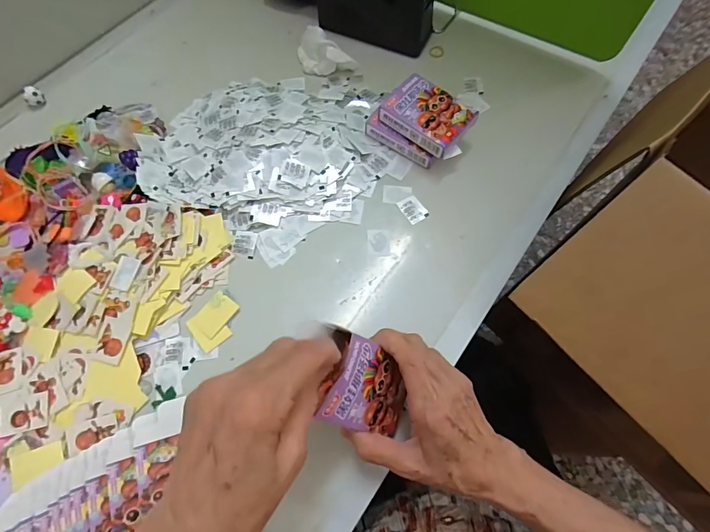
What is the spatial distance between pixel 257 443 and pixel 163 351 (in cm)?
24.2

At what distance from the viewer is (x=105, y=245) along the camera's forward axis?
40.0 cm

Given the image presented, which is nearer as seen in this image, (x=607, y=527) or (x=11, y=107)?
(x=607, y=527)

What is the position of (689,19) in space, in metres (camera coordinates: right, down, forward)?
(1.239, -0.914, 1.479)

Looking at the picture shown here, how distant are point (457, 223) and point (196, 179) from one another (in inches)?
11.31

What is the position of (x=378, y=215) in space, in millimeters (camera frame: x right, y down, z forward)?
(26, -57, 443)

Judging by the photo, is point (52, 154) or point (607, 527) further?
point (52, 154)

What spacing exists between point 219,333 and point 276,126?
235mm

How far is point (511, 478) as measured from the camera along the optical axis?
290mm

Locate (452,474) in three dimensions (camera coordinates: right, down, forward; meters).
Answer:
(0.069, 0.148, 0.283)

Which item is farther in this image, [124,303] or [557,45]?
[557,45]

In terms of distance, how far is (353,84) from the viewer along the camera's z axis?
51.7cm

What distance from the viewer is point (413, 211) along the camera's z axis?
0.443 metres

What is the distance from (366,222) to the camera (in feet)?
1.439

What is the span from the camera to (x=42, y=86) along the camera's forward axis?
514 mm

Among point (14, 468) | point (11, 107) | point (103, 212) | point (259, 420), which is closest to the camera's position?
point (259, 420)

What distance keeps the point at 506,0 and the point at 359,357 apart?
0.548 metres

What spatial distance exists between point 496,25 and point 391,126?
0.263m

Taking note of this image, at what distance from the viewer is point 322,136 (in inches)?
17.80

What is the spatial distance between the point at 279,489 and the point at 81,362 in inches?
10.98

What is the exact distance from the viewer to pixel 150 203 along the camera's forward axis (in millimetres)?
421

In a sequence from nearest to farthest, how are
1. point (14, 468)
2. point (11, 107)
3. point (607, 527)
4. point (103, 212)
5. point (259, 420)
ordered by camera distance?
1. point (259, 420)
2. point (607, 527)
3. point (14, 468)
4. point (103, 212)
5. point (11, 107)

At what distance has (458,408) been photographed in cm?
28.9
